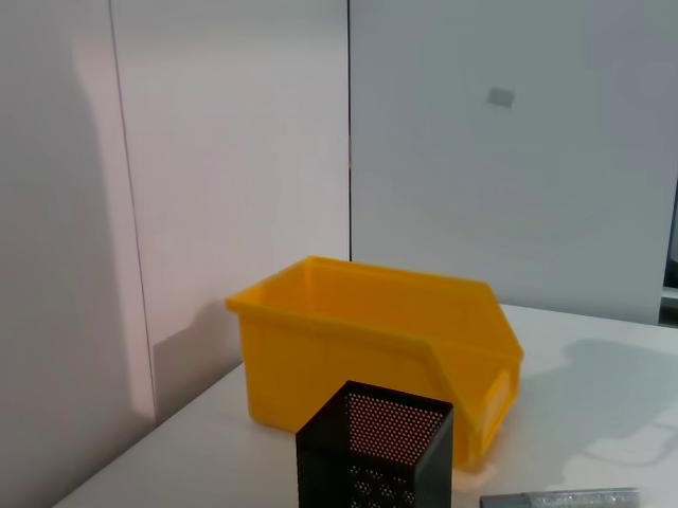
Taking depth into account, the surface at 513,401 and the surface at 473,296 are 9 centimeters apart.
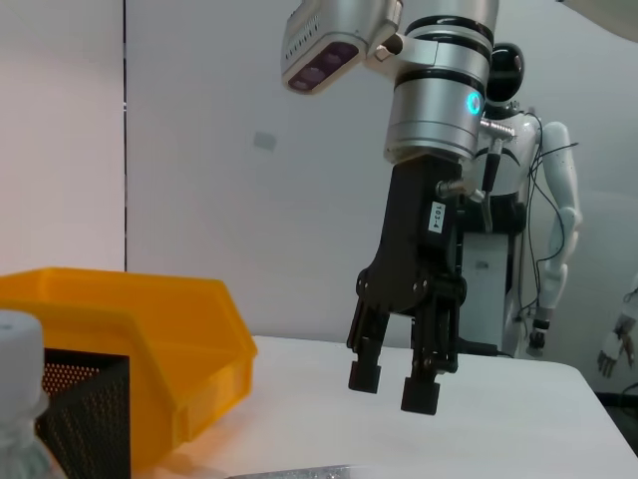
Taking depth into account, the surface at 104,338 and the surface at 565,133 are 209 centimeters apart.
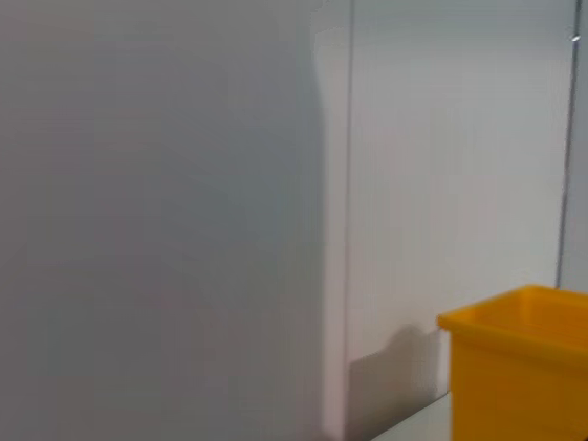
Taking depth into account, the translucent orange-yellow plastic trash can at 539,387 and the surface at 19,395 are 32 centimeters apart.
